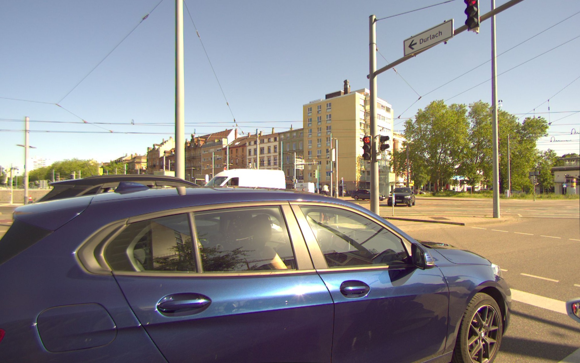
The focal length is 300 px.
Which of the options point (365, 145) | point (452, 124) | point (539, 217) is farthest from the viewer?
point (452, 124)

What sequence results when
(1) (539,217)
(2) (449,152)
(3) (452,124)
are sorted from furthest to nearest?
(2) (449,152), (3) (452,124), (1) (539,217)

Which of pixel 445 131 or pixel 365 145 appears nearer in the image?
pixel 365 145

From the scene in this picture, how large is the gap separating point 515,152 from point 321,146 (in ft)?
138

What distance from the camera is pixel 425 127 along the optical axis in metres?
66.1

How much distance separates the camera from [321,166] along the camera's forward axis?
242 ft

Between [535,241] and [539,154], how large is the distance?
74.0 meters

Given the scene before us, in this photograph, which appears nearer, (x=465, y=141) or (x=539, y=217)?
(x=539, y=217)

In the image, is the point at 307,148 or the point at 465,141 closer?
the point at 465,141

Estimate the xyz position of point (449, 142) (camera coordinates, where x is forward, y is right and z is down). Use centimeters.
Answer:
(5991, 3166, -794)

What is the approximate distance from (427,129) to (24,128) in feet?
221

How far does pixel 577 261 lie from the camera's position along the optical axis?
605 centimetres

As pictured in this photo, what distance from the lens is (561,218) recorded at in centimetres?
1380

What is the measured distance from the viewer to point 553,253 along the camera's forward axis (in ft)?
22.1

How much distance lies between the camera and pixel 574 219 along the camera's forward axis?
44.0 ft

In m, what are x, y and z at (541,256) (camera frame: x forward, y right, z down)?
(6.46, 5.42, 1.51)

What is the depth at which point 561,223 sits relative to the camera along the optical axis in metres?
12.2

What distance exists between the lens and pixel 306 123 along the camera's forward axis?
254ft

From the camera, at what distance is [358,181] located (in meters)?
69.4

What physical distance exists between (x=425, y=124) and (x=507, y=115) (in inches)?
922

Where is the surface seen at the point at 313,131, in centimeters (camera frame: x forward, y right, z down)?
(7572, 536, -1273)

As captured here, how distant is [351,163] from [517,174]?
34.3m

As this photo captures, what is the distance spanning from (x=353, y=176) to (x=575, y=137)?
147 feet
